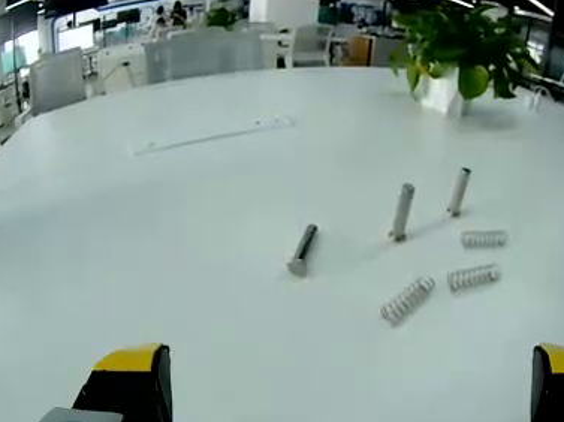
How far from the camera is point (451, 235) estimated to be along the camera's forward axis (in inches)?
11.69

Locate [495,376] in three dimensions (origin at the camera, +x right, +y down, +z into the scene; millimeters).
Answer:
(145, 119, 163)

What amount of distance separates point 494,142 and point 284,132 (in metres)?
0.428

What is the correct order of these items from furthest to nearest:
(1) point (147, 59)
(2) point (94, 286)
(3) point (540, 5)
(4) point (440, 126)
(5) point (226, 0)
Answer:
(5) point (226, 0) > (3) point (540, 5) > (1) point (147, 59) > (4) point (440, 126) > (2) point (94, 286)

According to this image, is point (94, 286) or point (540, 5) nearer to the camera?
point (94, 286)

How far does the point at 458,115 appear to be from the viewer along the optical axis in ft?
2.231

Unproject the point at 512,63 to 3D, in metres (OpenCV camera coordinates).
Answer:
(0.518, -0.356, 0.534)

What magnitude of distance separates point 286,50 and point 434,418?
3.395 metres

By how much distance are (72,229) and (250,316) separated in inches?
10.30

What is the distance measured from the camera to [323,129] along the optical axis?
55.4 cm

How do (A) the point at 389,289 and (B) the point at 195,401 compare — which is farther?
(A) the point at 389,289

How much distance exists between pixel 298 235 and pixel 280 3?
581.4 centimetres

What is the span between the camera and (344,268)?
0.881 ft

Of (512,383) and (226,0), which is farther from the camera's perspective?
(226,0)

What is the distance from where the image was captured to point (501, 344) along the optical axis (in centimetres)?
18.3

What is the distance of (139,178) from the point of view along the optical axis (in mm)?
421

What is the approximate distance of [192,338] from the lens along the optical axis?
0.214 m

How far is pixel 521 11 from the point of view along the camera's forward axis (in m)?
3.808

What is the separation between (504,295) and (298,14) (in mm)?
5965

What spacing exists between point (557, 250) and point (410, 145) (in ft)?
0.988

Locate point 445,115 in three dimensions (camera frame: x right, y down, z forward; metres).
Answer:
(0.388, -0.237, 0.671)

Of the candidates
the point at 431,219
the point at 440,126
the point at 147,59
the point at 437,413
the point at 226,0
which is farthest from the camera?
the point at 226,0

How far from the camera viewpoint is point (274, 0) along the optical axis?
4.741 m
